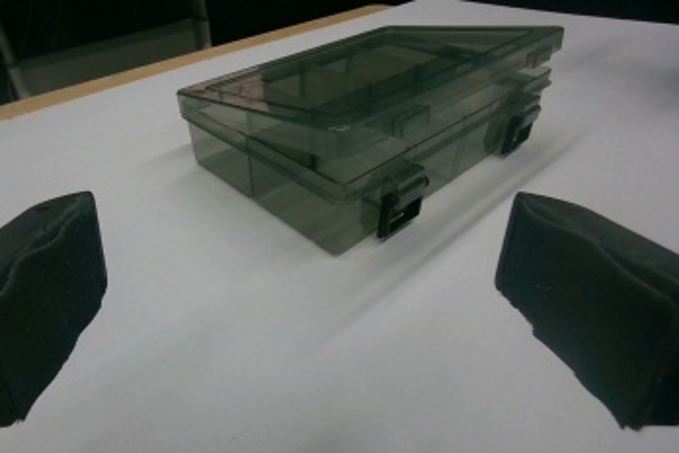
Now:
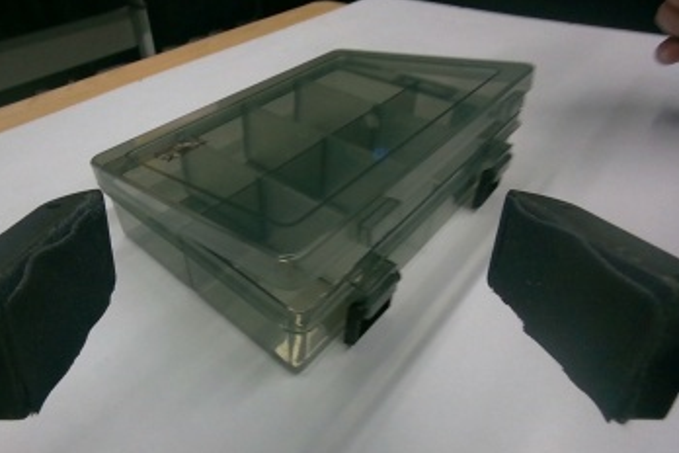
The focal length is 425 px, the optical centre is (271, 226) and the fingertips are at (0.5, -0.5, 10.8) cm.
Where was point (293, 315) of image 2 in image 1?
[338, 188]
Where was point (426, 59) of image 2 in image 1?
[463, 28]
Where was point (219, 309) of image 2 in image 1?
[275, 213]
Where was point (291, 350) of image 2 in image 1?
[333, 229]
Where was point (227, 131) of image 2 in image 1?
[287, 84]
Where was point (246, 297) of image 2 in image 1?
[300, 181]
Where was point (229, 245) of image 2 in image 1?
[287, 129]
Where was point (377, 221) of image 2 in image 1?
[409, 117]
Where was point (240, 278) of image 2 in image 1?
[296, 165]
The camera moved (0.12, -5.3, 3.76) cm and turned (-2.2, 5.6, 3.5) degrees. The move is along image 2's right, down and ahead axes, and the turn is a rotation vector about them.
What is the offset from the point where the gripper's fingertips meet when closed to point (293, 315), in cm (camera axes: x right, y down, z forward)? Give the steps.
In image 1: (338, 188)
Lens distortion: small
With the camera's turn undone = (338, 188) rotated by (2.2, -5.6, -3.5) degrees = (293, 169)
Shift in y = 169 − 315 = -146 px
Pixels from centre = 169 − 226 = -57 px
Depth = (focal length × move down − pixels from centre × move ahead) ÷ shift = (425 × (-5.3) − (-57) × 3.76) ÷ (-146) = (-2252.5 − (-214.32)) ÷ (-146) = -2038.18 ÷ (-146) = 14.0 cm
Right of the camera = (x − centre x) × depth ÷ focal length = (293 − 271) × 14.0 ÷ 425 = 0.7 cm
Down from the camera = (y − centre y) × depth ÷ focal length = (315 − 226) × 14.0 ÷ 425 = 2.9 cm
From the fingertips = (right, down, depth) − fingertips = (0.7, 2.9, 14.0) − (0.5, -0.5, 10.8) = (0.2, 3.4, 3.2) cm
Is that point where the fingertips would close? no
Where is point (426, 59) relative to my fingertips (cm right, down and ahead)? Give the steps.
In image 1: (463, 28)
Lens distortion: small
With the camera's turn undone = (463, 28) rotated by (2.2, -5.6, -3.5) degrees = (406, 6)
Shift in y = 6 − 59 = -53 px
Pixels from centre = 6 − 226 = -220 px
Depth = (focal length × move down − pixels from centre × move ahead) ÷ shift = (425 × (-5.3) − (-220) × 3.76) ÷ (-53) = (-2252.5 − (-827.2)) ÷ (-53) = -1425.3 ÷ (-53) = 26.9 cm
Right of the camera = (x − centre x) × depth ÷ focal length = (426 − 271) × 26.9 ÷ 425 = 9.8 cm
Down from the camera = (y − centre y) × depth ÷ focal length = (59 − 226) × 26.9 ÷ 425 = -10.6 cm
From the fingertips = (right, down, depth) − fingertips = (9.8, -10.6, 26.9) − (0.5, -0.5, 10.8) = (9.3, -10.1, 16.1) cm
Is that point where the fingertips would close? no
